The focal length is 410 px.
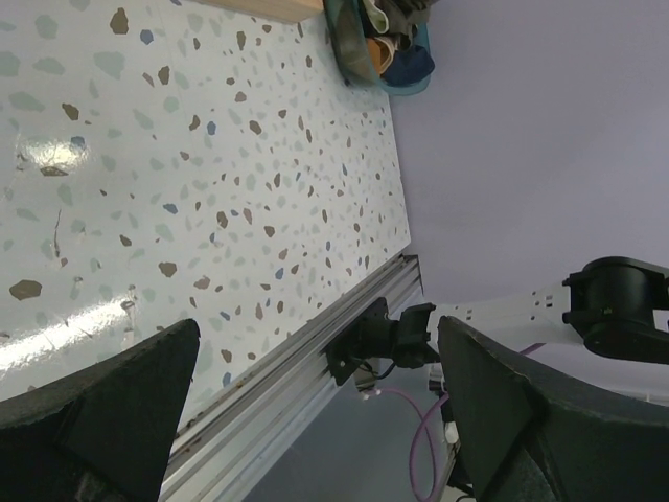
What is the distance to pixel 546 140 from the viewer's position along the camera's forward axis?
73.9 centimetres

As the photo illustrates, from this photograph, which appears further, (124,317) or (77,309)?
(124,317)

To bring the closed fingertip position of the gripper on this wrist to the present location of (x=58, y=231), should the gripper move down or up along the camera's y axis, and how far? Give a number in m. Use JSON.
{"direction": "up", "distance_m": 0.042}

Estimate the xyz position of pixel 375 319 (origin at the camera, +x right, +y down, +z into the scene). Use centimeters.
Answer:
(5.7, 10.8, 67.8)

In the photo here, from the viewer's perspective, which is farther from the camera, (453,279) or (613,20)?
(453,279)

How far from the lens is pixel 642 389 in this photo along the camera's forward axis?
2.628 feet

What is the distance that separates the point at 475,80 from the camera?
0.763m

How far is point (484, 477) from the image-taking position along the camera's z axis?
0.339 feet

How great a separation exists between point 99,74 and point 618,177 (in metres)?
0.778

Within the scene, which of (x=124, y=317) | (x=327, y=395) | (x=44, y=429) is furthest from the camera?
(x=327, y=395)

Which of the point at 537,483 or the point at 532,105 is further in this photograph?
the point at 532,105

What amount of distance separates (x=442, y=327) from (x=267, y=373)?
15.62 inches

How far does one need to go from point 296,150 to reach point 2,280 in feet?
1.228

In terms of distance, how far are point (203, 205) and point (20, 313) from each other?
0.617 feet

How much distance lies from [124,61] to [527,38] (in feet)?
2.151

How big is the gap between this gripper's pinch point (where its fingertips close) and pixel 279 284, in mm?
386

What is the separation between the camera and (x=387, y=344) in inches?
24.98

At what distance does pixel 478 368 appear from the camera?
0.106 meters

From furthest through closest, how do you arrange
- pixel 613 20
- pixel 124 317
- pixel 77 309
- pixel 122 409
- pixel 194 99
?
pixel 613 20 > pixel 194 99 > pixel 124 317 > pixel 77 309 > pixel 122 409

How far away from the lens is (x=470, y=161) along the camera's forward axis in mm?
812

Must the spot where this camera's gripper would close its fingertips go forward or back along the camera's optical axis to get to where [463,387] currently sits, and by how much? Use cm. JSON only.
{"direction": "back", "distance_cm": 3.0}

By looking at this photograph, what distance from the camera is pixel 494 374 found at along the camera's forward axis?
0.313 feet

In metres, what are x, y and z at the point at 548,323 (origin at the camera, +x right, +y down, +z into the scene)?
(0.230, 0.077, 0.450)

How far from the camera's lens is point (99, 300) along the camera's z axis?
33.3 cm

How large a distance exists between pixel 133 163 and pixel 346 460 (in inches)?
20.78

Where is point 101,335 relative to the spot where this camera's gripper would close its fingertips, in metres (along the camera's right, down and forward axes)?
(-0.189, 0.042, 0.184)

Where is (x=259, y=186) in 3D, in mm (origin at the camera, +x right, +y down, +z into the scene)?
(-100, -83, 501)
